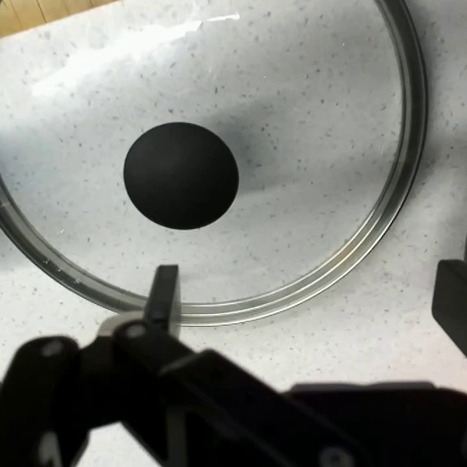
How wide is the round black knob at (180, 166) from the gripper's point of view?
Approx. 5.8 centimeters.
